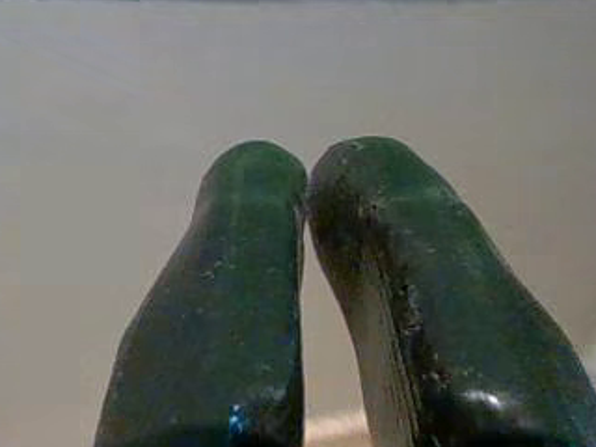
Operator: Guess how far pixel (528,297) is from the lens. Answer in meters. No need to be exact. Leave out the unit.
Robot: 0.07
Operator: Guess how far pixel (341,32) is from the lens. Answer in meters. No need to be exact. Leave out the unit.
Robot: 0.39
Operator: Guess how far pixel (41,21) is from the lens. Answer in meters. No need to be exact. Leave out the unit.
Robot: 0.34
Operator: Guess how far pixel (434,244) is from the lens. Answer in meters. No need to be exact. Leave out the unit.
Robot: 0.07
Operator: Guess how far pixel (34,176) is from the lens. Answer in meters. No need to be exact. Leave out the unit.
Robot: 0.42
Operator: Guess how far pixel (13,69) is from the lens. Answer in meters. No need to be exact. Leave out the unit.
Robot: 0.36
